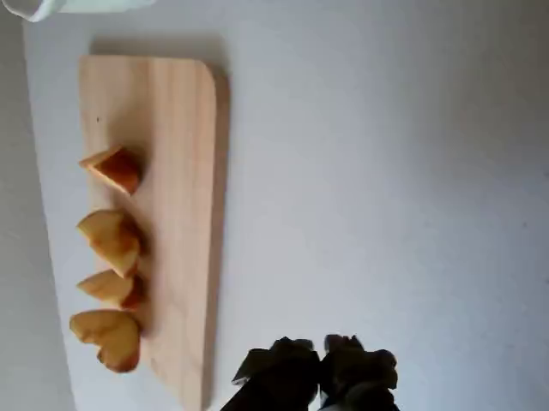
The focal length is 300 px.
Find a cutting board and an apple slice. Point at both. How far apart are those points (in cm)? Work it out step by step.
Cutting board: at (160, 107), depth ≈ 16.1 cm
Apple slice: at (113, 166), depth ≈ 18.0 cm
Offset across the image ≈ 4.4 cm
Depth offset = 18.0 − 16.1 = 1.9 cm
Total distance = √(offset across the image² + depth offset²) = √(4.4² + 1.9²) = 4.8 cm
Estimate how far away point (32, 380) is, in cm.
52.3
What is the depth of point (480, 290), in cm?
9.6
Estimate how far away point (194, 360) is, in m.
0.20
